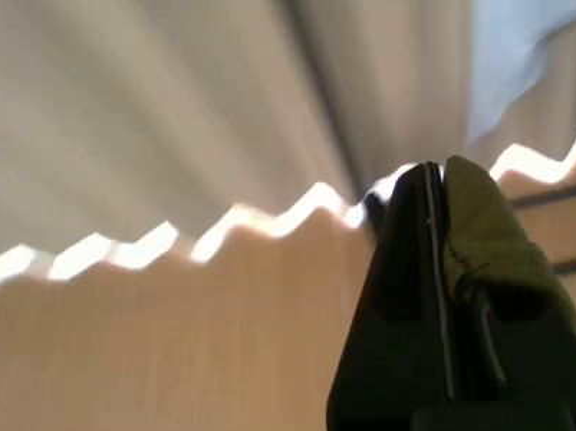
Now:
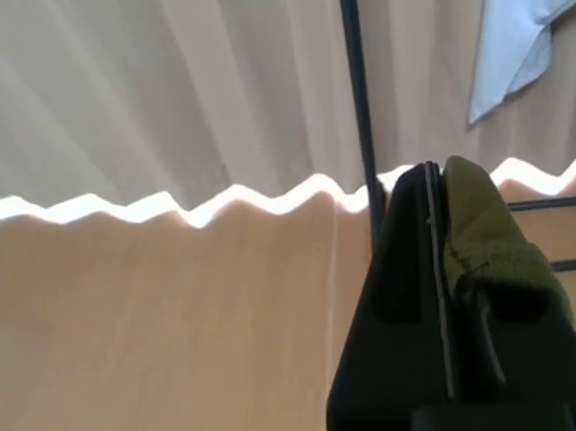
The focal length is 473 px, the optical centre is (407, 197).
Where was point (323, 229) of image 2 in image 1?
[327, 249]
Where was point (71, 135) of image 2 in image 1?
[54, 197]
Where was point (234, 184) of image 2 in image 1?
[236, 204]
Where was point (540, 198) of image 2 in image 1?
[543, 189]
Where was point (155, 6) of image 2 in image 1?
[108, 66]
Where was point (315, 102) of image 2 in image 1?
[298, 132]
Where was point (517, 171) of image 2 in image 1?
[518, 159]
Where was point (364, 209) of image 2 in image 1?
[364, 223]
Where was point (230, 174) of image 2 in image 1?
[228, 197]
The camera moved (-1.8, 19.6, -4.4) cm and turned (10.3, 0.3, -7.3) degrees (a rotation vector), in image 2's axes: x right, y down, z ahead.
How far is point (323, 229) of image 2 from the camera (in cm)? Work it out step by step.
Same point in image 1: (327, 249)
Lens distortion: small
Without the rotation = (327, 249) rotated by (-10.3, -0.3, 7.3) degrees = (310, 326)
Disparity in y = 326 − 229 = 97 px
Pixels from centre = 326 − 197 = 129 px
Depth = (focal length × move down − pixels from centre × move ahead) ÷ disparity = (473 × 19.6 − 129 × (-4.4)) ÷ 97 = (9270.8 − (-567.6)) ÷ 97 = 9838.4 ÷ 97 = 101.4 cm
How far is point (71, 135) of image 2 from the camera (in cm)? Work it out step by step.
Same point in image 1: (54, 197)
Lens distortion: small
Without the rotation = (54, 197) rotated by (-10.3, -0.3, 7.3) degrees = (45, 237)
Disparity in y = 237 − 135 = 102 px
Pixels from centre = 237 − 197 = 40 px
Depth = (focal length × move down − pixels from centre × move ahead) ÷ disparity = (473 × 19.6 − 40 × (-4.4)) ÷ 102 = (9270.8 − (-176)) ÷ 102 = 9446.8 ÷ 102 = 92.6 cm
